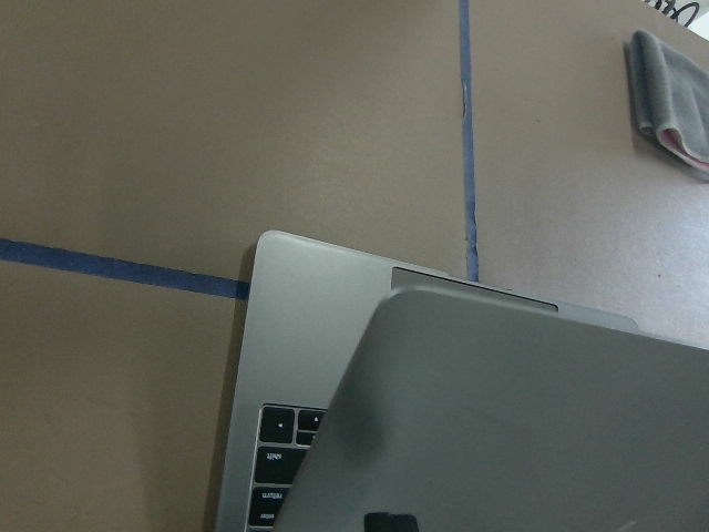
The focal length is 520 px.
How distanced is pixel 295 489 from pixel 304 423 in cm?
9.2

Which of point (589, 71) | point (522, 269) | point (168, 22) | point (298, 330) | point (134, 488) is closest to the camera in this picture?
point (134, 488)

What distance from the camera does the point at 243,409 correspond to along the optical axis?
254 mm

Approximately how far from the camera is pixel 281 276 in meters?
0.282

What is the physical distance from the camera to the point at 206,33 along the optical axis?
1.026ft

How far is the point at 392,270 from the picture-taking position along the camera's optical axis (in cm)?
31.6

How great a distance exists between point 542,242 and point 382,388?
0.273m

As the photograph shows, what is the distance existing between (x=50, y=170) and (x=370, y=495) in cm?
21.5

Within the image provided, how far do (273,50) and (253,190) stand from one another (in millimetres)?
100

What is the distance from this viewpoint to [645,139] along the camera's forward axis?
1.627 feet

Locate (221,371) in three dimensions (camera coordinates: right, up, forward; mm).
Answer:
(-68, -52, 263)

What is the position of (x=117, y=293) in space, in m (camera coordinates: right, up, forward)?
(-0.116, -0.012, 0.252)

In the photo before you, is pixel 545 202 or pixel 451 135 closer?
pixel 451 135

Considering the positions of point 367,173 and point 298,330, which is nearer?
point 298,330

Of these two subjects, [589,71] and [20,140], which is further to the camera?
[589,71]

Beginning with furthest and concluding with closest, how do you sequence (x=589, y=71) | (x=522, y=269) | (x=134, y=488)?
(x=589, y=71) > (x=522, y=269) > (x=134, y=488)

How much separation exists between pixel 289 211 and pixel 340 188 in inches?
1.55

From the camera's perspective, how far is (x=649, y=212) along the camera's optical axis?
0.467 metres

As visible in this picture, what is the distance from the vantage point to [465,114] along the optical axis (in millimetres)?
394

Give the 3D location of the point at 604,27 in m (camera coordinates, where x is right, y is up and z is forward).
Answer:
(0.252, 0.244, 0.519)

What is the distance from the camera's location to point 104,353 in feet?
0.794

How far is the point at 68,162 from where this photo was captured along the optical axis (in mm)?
258

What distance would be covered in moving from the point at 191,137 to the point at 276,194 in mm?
56
